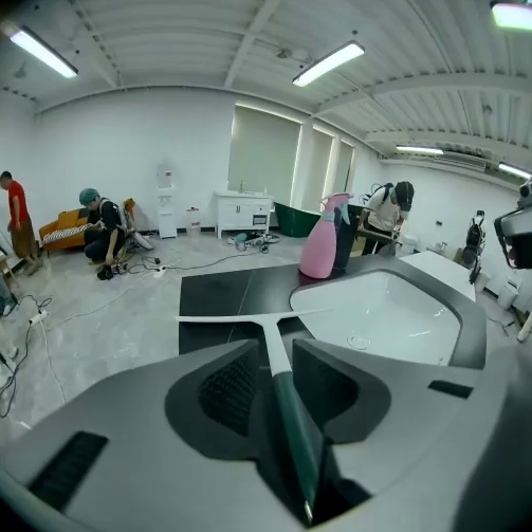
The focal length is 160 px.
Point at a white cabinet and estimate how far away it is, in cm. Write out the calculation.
Position in the image: (240, 215)
Endpoints: (215, 214), (269, 213)
Size in pixels = sqrt((269 - 215)^2 + (214 - 213)^2) = 54 px
Real size ≈ 99.0 cm
Depth = focal length * real size / size in pixels = 160 * 99.0 / 54 = 293.3 cm
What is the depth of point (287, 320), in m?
0.244
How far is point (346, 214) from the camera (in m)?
0.346
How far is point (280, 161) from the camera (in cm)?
315.2
